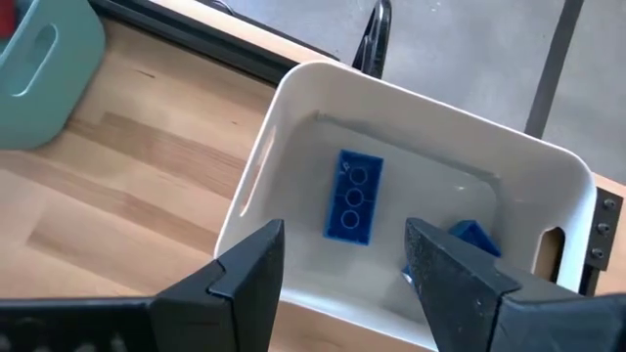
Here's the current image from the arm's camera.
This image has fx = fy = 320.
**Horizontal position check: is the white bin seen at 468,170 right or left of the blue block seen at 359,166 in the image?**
right

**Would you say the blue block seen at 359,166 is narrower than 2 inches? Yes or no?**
yes

